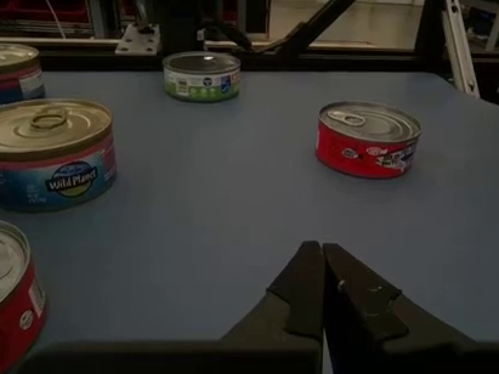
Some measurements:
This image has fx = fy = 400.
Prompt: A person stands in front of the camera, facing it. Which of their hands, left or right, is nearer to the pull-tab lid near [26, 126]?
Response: Right

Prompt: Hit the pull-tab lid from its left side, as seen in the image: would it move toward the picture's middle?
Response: Yes

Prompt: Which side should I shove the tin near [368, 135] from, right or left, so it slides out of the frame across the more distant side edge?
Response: Right

